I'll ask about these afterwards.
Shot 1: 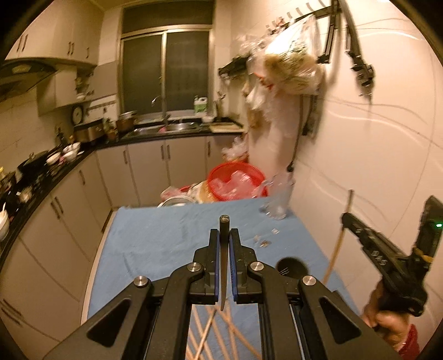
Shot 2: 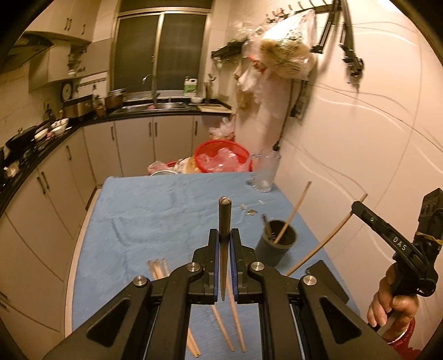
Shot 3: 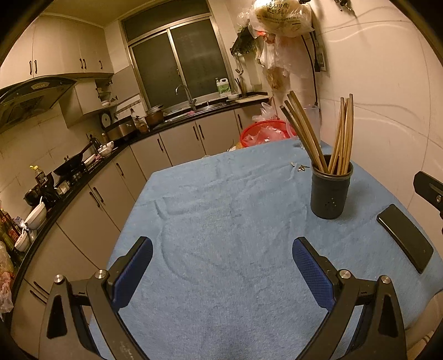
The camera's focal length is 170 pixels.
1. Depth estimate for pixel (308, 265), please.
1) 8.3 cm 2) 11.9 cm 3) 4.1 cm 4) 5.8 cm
1)
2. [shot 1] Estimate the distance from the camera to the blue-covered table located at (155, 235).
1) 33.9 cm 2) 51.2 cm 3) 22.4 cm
2)
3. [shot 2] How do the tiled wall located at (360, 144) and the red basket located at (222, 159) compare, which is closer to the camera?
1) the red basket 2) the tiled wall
2)
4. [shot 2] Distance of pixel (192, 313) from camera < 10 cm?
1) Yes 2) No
2)
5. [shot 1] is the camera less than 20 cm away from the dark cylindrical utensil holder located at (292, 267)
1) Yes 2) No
2)
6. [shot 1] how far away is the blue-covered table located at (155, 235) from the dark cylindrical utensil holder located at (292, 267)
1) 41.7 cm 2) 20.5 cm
1)
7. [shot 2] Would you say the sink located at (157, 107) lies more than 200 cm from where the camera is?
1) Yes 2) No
2)
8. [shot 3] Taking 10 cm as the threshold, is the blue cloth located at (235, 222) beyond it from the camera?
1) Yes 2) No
1)
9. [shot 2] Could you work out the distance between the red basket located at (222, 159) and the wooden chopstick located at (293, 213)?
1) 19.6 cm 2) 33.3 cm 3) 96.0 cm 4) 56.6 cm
4)
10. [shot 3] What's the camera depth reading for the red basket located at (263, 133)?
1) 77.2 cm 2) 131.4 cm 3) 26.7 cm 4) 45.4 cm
1)
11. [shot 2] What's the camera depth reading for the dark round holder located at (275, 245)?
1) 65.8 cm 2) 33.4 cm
2)
